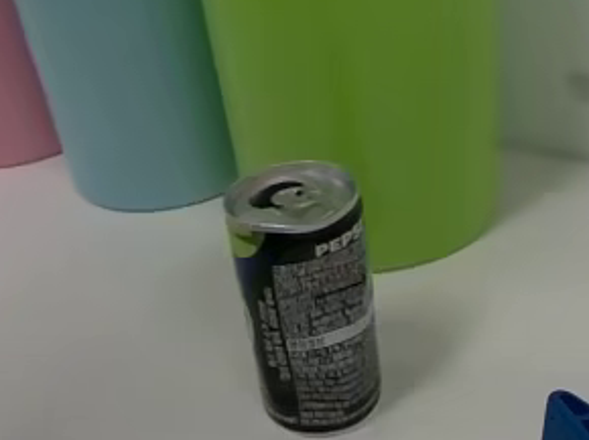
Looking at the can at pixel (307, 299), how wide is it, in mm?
50 mm
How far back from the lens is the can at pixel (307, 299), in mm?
300 mm
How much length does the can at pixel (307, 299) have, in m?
0.113 m
